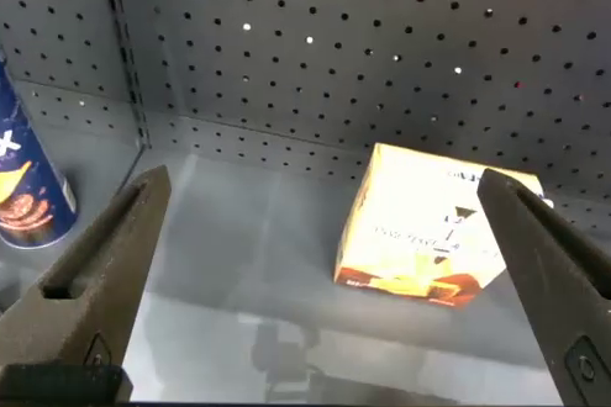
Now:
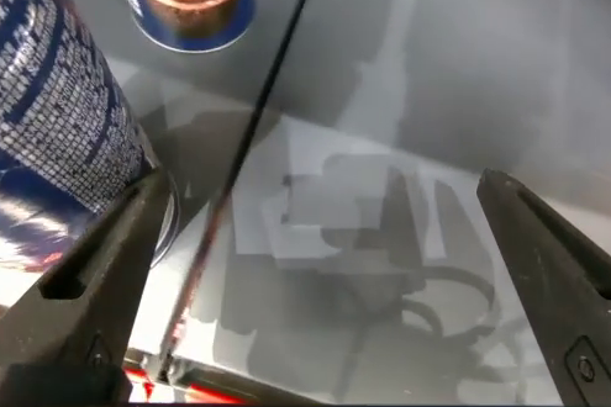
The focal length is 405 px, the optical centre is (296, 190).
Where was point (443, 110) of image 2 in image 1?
[188, 267]
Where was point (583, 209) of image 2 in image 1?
[269, 318]
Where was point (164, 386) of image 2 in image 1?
out of view
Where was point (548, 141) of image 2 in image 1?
[251, 279]
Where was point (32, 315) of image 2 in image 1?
on the gripper
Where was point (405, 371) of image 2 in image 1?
out of view
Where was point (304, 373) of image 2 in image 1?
out of view
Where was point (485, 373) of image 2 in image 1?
out of view
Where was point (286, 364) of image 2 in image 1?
out of view
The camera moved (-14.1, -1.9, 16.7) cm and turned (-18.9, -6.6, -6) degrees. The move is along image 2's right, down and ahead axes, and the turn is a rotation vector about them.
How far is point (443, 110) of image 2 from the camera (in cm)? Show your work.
In image 1: (188, 267)
Lens distortion: small
With the camera's turn undone = (188, 267) rotated by (18.9, 6.6, 6) degrees = (237, 123)
Shift in x = 237 - 443 = -206 px
Pixels from centre = 237 - 296 = -59 px
Depth = (focal length * move right - pixels from centre * move ahead) / shift = (405 * (-14.1) - (-59) * 16.7) / (-206) = (-5710.5 - (-985.3)) / (-206) = -4725.2 / (-206) = 22.9 cm
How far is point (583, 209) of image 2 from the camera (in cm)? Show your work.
In image 1: (269, 318)
Lens distortion: small
With the camera's turn undone = (269, 318) rotated by (18.9, 6.6, 6) degrees = (310, 179)
Shift in x = 310 - 583 = -273 px
Pixels from centre = 310 - 296 = 14 px
Depth = (focal length * move right - pixels from centre * move ahead) / shift = (405 * (-14.1) - 14 * 16.7) / (-273) = (-5710.5 - 233.8) / (-273) = -5944.3 / (-273) = 21.8 cm
